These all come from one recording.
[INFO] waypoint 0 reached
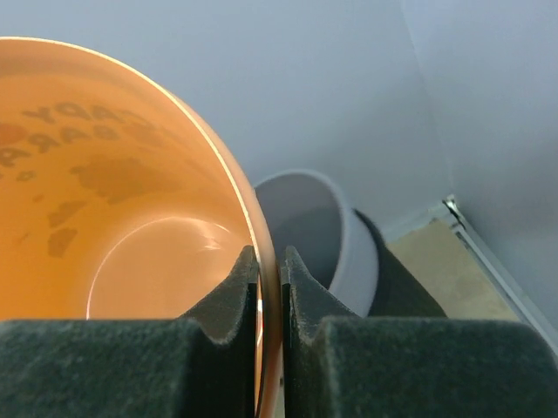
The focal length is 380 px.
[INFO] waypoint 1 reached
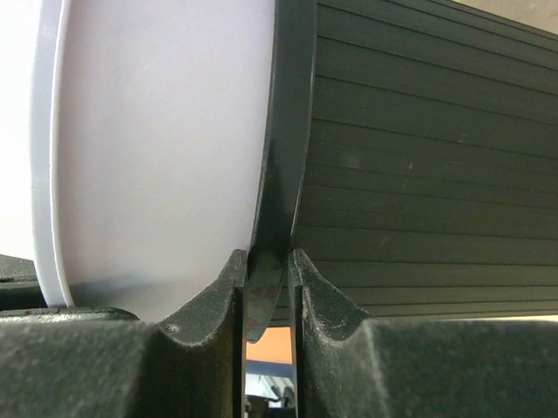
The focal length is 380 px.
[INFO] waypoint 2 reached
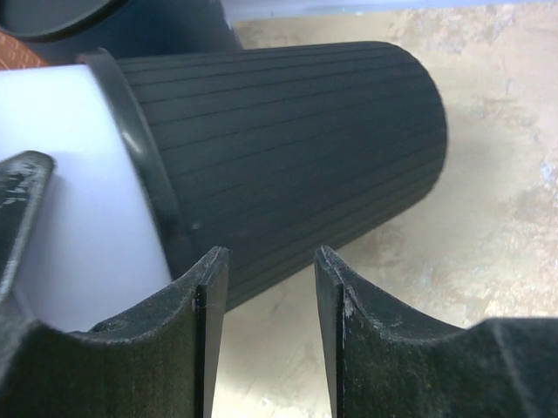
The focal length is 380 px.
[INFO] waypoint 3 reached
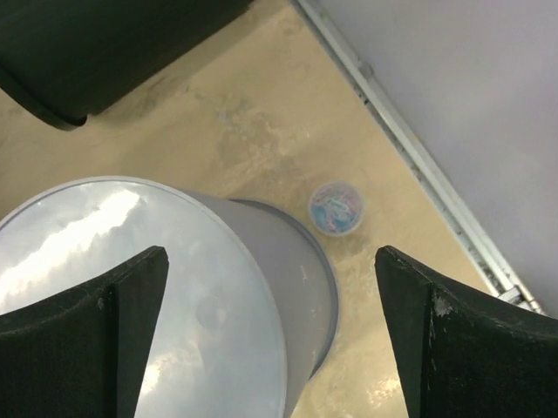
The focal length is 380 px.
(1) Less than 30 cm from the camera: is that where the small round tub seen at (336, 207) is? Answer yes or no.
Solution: No.
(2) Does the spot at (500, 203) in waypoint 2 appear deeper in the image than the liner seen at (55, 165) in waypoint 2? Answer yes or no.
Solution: Yes.
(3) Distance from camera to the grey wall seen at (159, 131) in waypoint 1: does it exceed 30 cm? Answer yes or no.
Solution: No.
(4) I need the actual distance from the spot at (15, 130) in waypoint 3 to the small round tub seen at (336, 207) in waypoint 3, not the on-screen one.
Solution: 46.7 cm
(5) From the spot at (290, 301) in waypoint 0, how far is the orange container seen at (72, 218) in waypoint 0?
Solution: roughly 20.7 cm
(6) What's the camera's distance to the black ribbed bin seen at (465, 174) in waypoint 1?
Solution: 19.2 cm.
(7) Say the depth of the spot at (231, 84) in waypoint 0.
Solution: 51.9 cm.
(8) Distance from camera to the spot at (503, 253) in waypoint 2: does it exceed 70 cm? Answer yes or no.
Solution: No.
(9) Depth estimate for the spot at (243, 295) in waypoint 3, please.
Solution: The depth is 18.0 cm.
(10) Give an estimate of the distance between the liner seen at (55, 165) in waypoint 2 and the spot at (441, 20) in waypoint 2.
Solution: Best guess: 55.9 cm.
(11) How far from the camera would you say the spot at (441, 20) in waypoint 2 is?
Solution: Around 54.2 cm.
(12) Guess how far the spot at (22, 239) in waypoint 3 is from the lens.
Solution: 19.9 cm, roughly.
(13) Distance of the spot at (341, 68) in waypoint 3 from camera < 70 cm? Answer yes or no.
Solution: Yes.
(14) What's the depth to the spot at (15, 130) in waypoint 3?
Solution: 52.7 cm or so.
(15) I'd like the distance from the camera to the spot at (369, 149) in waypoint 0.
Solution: Around 63.4 cm.
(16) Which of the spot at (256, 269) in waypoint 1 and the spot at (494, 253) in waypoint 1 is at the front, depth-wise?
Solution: That would be the spot at (256, 269) in waypoint 1.
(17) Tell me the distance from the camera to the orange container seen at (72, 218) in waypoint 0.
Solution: I'd say 24.4 cm.
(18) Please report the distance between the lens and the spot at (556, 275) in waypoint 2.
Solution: Roughly 38.8 cm from the viewpoint.
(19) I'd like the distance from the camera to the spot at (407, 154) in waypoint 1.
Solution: I'd estimate 17.9 cm.
